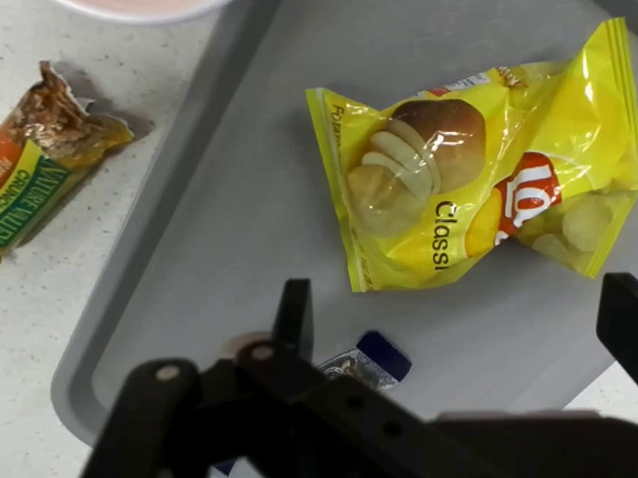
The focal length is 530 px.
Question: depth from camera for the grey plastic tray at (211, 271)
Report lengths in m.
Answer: The camera is 0.323 m from the grey plastic tray at (211, 271).

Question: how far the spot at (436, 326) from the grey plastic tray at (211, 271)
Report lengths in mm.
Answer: approx 146 mm

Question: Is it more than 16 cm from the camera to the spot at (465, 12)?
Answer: Yes.

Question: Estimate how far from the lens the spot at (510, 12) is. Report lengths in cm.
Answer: 24.6 cm.

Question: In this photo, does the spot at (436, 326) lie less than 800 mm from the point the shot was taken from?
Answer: Yes.

